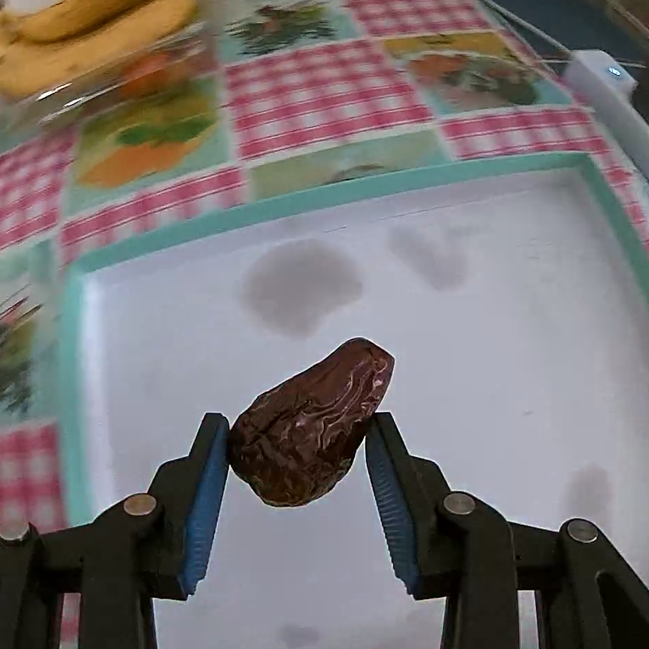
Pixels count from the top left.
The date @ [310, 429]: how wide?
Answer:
About 2.8 cm across.
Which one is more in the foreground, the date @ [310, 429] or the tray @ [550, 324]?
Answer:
The date, by the look of it.
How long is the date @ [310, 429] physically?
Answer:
5.3 cm, roughly.
